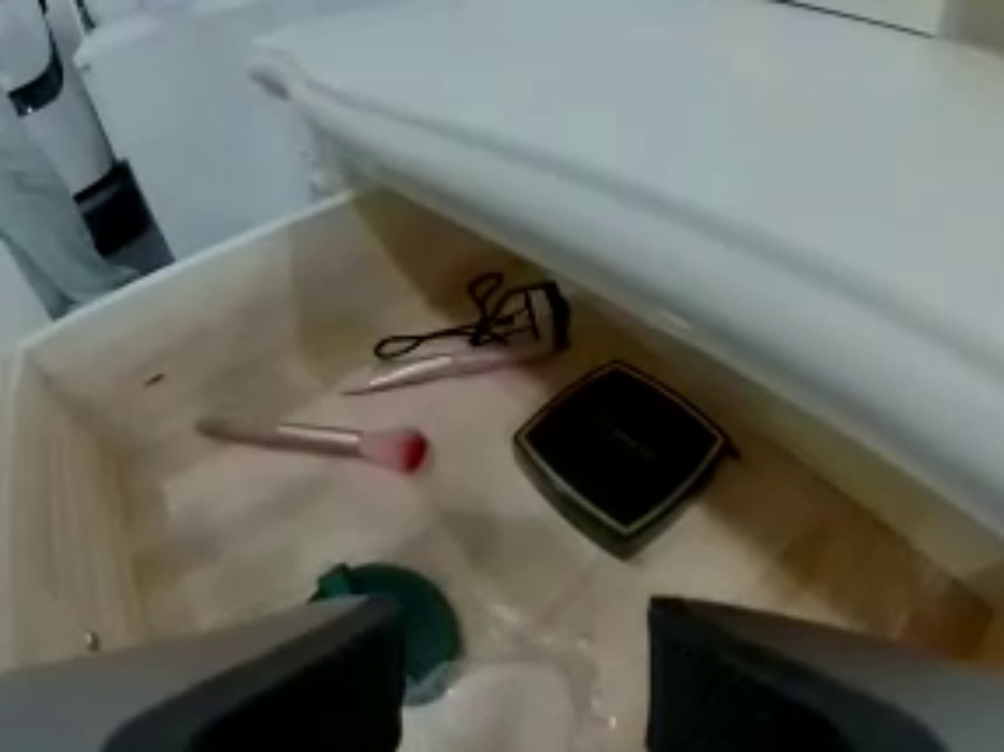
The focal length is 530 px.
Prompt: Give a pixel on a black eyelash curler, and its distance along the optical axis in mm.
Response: (491, 306), 277 millimeters

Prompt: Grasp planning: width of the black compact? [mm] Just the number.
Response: 65

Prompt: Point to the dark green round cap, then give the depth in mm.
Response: (432, 624), 164 millimeters

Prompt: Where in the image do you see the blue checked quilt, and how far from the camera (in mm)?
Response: No blue checked quilt in view.

